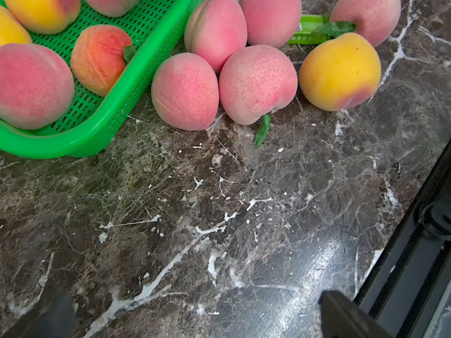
**Question:** Ignore everything else; how wide is the pink fuzzy peach at [259, 74]? Report lengths in centimeters.
**Answer:** 8.0 cm

**Question:** Quick check: how far is the orange-red peach at [96, 62] from the pink fuzzy peach at [259, 74]? Report lengths in centimeters.
**Answer:** 16.8 cm

